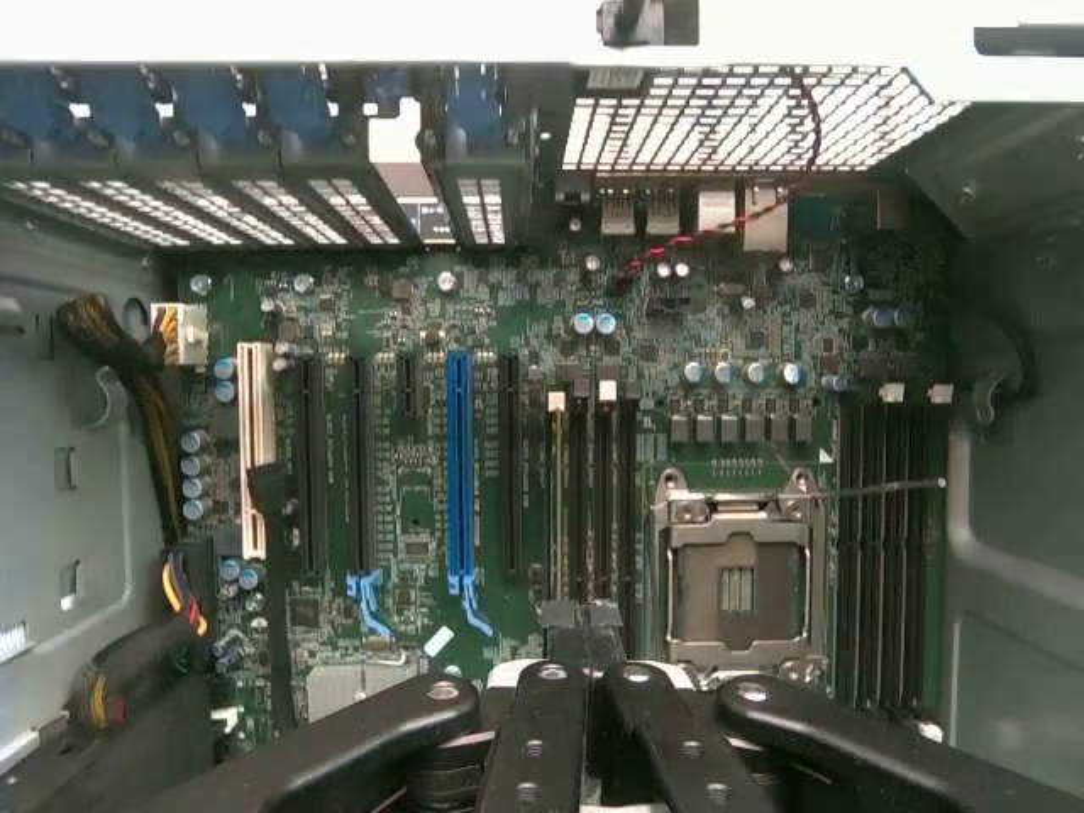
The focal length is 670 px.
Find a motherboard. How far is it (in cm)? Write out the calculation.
Position in the image: (502, 432)
Opposite edges: (186, 503), (921, 436)
Size in pixels = √((921 - 186)² + (503 - 436)²) = 738 px
Physical size ≈ 31.0 cm
Depth = focal length × physical size / size in pixels = 670 × 31.0 / 738 = 28.1 cm
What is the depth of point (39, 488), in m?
0.205
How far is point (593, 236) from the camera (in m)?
0.276
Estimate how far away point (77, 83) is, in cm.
15.3
